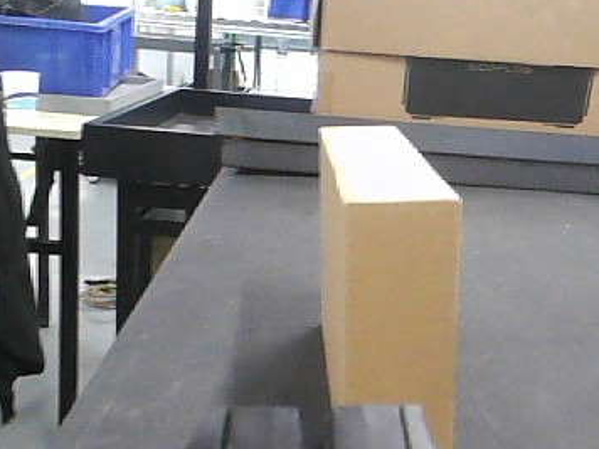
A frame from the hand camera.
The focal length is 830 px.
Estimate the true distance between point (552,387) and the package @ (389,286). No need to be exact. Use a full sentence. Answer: Measured point to point, point (552,387) and the package @ (389,286) are 218 mm apart.
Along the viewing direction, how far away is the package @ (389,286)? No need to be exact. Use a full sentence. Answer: The picture puts the package @ (389,286) at a depth of 378 mm.
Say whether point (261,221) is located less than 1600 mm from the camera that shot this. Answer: Yes
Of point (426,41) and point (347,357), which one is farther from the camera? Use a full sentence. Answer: Between point (347,357) and point (426,41), the object deeper in the scene is point (426,41).
